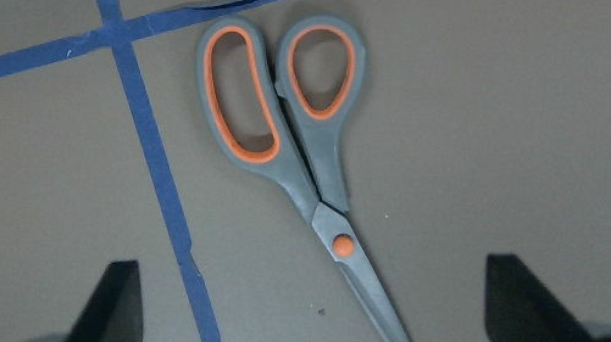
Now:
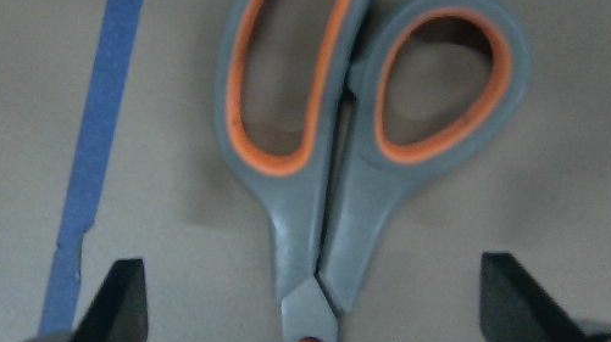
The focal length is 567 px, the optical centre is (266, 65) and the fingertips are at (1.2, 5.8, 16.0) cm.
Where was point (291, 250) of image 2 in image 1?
[300, 194]
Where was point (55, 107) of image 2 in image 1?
[137, 190]
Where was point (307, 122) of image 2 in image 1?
[270, 124]
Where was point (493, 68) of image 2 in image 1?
[345, 45]
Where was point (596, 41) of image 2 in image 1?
[390, 2]
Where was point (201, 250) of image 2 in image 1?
[254, 221]
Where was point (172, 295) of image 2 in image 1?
[254, 256]
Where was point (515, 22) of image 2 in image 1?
[340, 19]
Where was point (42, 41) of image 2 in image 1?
[111, 160]
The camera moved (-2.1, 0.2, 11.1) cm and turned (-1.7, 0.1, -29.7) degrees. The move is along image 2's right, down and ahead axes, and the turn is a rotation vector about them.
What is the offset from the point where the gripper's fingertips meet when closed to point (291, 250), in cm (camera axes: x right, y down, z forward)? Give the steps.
Same point in image 1: (300, 194)
Lens distortion: small
With the camera's turn undone = (300, 194) rotated by (1.7, -0.1, 29.7) degrees = (235, 177)
Shift in y = 177 - 250 = -73 px
Pixels from centre = 177 - 65 = 112 px
Depth = (focal length * move down - pixels from centre * move ahead) / shift = (567 * 0.2 - 112 * 11.1) / (-73) = (113.4 - 1243.2) / (-73) = -1129.8 / (-73) = 15.5 cm
Right of the camera = (x - centre x) * depth / focal length = (291 - 266) * 15.5 / 567 = 0.7 cm
Down from the camera = (y - centre y) * depth / focal length = (250 - 65) * 15.5 / 567 = 5.1 cm
Offset = (right, down, depth) - fingertips = (0.7, 5.1, 15.5) - (1.2, 5.8, 16.0) = (-0.5, -0.7, -0.5) cm
Between the fingers? yes
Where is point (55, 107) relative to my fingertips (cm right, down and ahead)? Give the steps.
Same point in image 1: (137, 190)
Lens distortion: small
With the camera's turn undone = (137, 190) rotated by (1.7, -0.1, 29.7) degrees = (96, 93)
Shift in x = 96 - 55 = 41 px
Pixels from centre = 96 - 266 = -170 px
Depth = (focal length * move right - pixels from centre * move ahead) / shift = (567 * (-2.1) - (-170) * 11.1) / 41 = (-1190.7 - (-1887)) / 41 = 696.3 / 41 = 17.0 cm
Right of the camera = (x - centre x) * depth / focal length = (55 - 266) * 17.0 / 567 = -6.3 cm
Down from the camera = (y - centre y) * depth / focal length = (107 - 65) * 17.0 / 567 = 1.3 cm
Offset = (right, down, depth) - fingertips = (-6.3, 1.3, 17.0) - (1.2, 5.8, 16.0) = (-7.5, -4.5, 1.0) cm
Between the fingers? no
